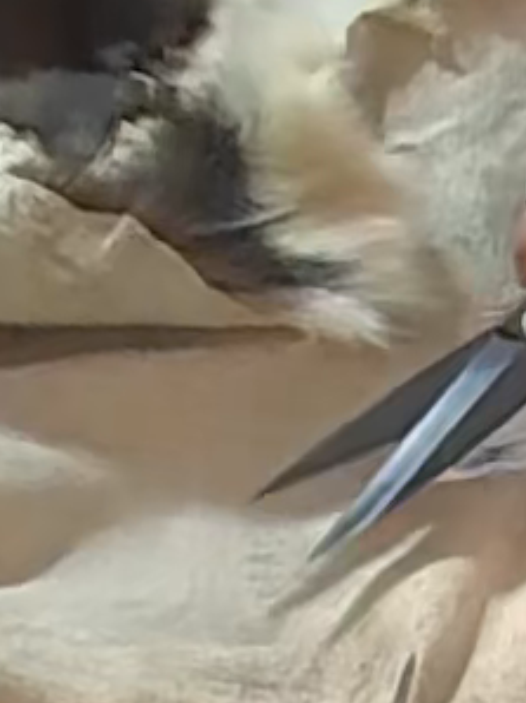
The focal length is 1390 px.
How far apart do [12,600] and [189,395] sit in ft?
0.237

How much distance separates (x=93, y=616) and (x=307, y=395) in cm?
8.0

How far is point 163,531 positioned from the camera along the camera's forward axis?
1.205ft

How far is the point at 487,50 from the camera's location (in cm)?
45.4

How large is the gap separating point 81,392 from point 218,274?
4.9 cm

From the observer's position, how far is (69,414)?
1.240 feet

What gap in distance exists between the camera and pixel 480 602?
1.124ft

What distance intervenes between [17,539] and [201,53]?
0.726 ft

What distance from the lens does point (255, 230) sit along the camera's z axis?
1.329 ft

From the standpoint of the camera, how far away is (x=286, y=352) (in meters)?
0.378

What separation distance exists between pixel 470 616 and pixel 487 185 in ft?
0.489

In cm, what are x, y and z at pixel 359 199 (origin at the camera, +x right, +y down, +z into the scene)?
(2.8, -4.4, 40.2)

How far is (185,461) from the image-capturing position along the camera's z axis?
0.373m

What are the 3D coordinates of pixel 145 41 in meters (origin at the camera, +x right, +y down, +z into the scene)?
(-0.041, -0.109, 0.504)

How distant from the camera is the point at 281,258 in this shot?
0.397 meters

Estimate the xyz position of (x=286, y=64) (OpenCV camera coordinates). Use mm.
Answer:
(7, -85, 419)

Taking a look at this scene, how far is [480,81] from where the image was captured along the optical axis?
0.449 metres
